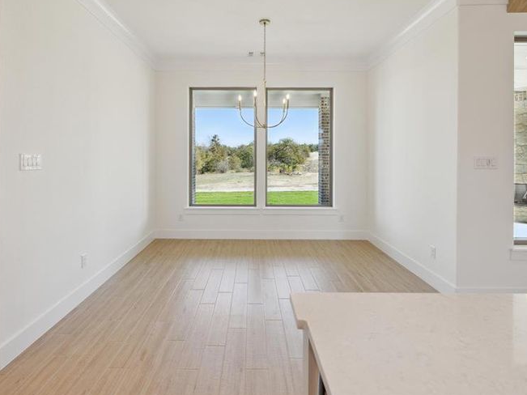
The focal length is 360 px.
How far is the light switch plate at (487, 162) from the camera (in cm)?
332.8
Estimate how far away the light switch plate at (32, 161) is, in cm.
258.9
